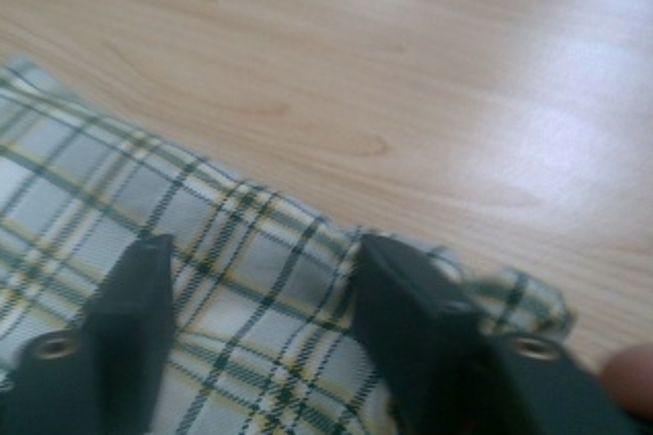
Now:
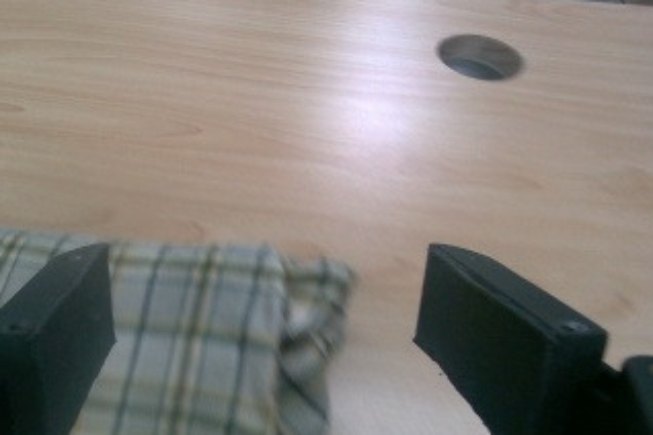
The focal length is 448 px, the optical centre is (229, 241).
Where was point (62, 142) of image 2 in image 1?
[248, 35]
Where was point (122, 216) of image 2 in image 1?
[297, 113]
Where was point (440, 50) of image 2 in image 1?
out of view
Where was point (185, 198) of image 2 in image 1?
[372, 110]
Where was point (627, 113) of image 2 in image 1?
out of view
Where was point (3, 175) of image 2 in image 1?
[183, 53]
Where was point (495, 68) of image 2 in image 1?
out of view
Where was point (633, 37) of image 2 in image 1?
out of view
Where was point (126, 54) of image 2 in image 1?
out of view
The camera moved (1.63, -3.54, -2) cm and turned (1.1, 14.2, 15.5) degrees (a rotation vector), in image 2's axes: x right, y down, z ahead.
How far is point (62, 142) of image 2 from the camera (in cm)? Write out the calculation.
Match in image 1: (248, 35)
Lens distortion: small
Corrected for the turn = (248, 35) rotated by (-1.1, -14.2, -15.5) degrees = (80, 56)
Parallax in y = 56 − 142 = -86 px
Pixels from centre = 56 − 241 = -185 px
Depth = (focal length × move down − pixels from centre × move ahead) / parallax = (448 × (-3.54) − (-185) × (-2)) / (-86) = (-1585.92 − 370) / (-86) = -1955.92 / (-86) = 22.7 cm
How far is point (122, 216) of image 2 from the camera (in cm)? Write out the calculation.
Match in image 1: (297, 113)
Lens distortion: small
Corrected for the turn = (297, 113) rotated by (-1.1, -14.2, -15.5) degrees = (151, 123)
Parallax in y = 123 − 216 = -93 px
Pixels from centre = 123 − 241 = -118 px
Depth = (focal length × move down − pixels from centre × move ahead) / parallax = (448 × (-3.54) − (-118) × (-2)) / (-93) = (-1585.92 − 236) / (-93) = -1821.92 / (-93) = 19.6 cm
